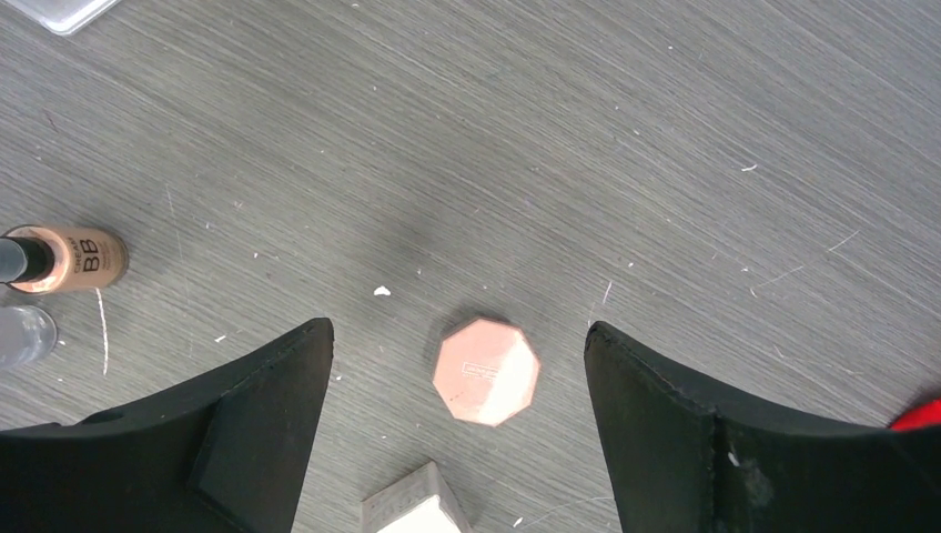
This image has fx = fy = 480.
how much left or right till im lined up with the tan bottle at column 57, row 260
Left by 8.1in.
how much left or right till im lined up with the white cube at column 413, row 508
Left by 1.0in.
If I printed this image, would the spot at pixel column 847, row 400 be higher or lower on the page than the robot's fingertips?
Lower.
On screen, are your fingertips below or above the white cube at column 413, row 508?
Above.
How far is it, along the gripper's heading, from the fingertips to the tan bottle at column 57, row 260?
Roughly 3.1in.
